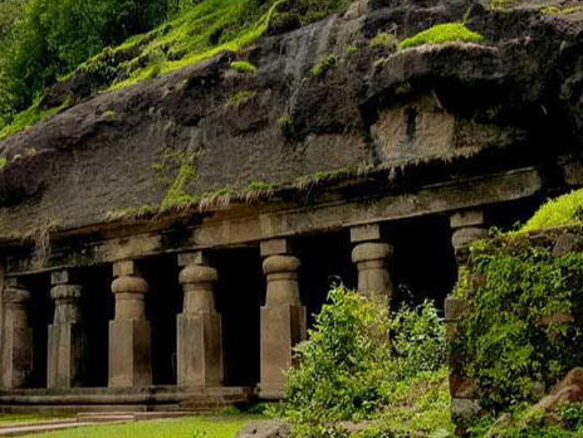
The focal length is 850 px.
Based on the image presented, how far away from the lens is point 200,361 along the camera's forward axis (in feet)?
55.9

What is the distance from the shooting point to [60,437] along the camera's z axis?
37.1 feet

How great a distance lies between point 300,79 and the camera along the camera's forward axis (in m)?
16.9

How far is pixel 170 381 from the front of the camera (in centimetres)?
2183

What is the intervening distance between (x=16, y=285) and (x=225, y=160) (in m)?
6.89

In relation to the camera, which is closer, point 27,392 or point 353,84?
point 353,84

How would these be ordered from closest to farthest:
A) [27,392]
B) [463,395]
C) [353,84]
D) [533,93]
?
[463,395], [533,93], [353,84], [27,392]

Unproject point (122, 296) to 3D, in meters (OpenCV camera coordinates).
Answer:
(-3.70, 1.69, 18.37)

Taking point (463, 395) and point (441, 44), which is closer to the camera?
point (463, 395)

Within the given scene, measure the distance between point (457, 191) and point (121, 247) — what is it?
7705mm

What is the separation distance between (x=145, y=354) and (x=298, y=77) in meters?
6.84

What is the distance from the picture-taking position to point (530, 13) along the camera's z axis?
45.9ft

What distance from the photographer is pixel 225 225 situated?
56.1 feet

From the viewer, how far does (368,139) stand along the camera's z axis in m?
15.6

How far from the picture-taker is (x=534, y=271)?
19.0 ft

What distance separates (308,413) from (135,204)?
11249 millimetres

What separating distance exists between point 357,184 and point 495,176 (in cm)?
244

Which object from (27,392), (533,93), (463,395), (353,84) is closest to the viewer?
(463,395)

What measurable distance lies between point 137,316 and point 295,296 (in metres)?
3.99

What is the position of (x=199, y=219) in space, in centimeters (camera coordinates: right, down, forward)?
(-189, 1, 1723)

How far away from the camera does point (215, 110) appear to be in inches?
709

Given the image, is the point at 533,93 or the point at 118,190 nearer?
the point at 533,93

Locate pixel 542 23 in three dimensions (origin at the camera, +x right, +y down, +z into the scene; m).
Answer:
(3.96, -3.10, 13.67)
